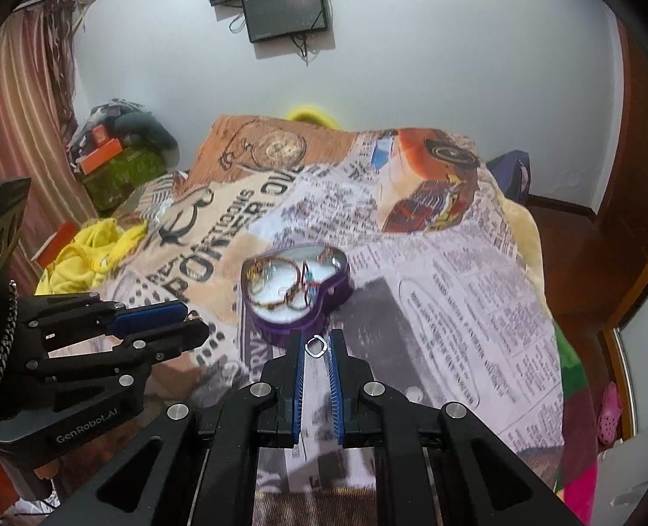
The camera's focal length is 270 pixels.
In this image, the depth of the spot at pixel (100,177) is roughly 111.5 cm.
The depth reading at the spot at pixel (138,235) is 54.4 cm.
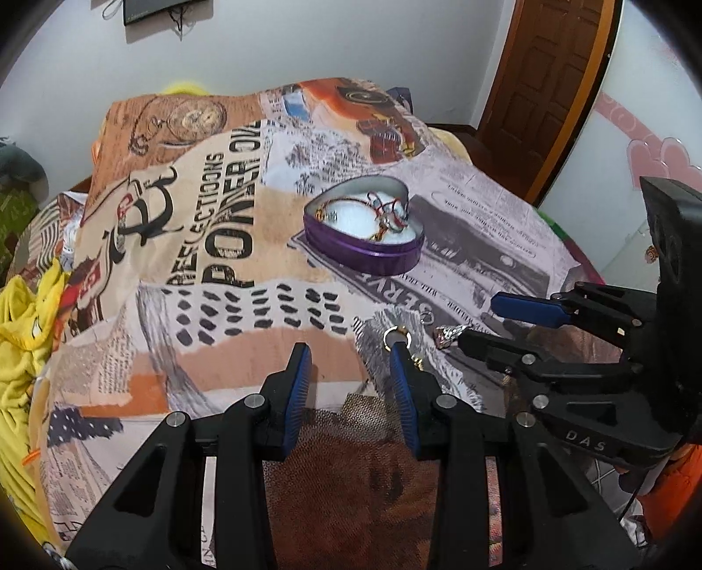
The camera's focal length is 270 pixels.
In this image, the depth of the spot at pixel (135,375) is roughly 10.7 cm.
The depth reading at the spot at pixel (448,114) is 166.8 cm.
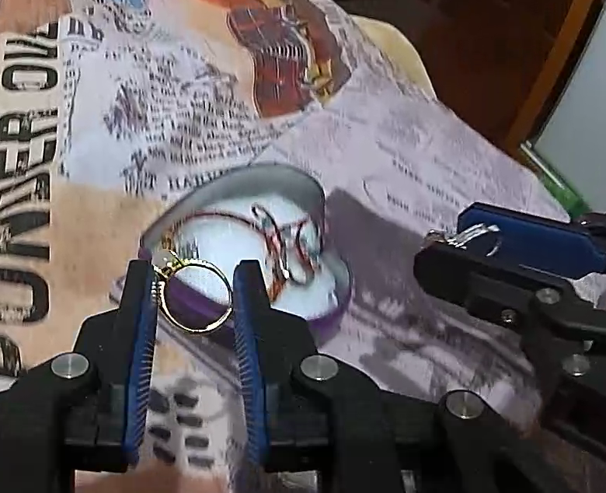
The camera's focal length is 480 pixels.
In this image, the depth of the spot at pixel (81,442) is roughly 6.6 cm.
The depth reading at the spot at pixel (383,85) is 40.8 cm.
